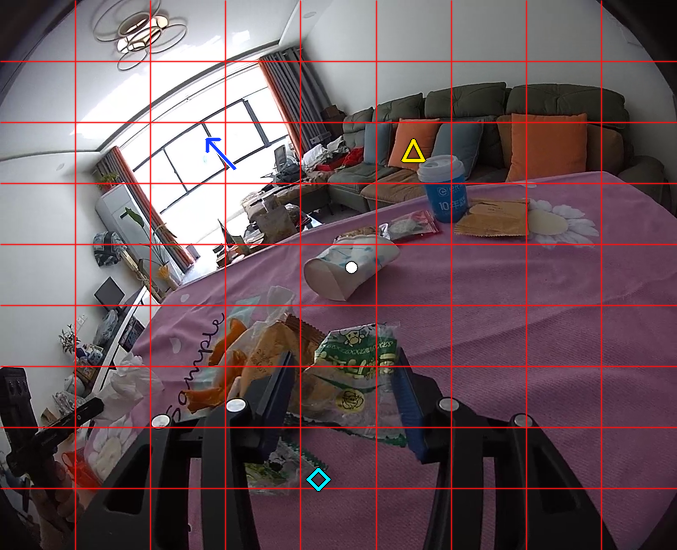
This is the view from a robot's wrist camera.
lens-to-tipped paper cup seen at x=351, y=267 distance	8.8 inches.
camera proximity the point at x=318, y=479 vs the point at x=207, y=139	The point at x=318, y=479.
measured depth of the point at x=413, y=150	56.0 inches.
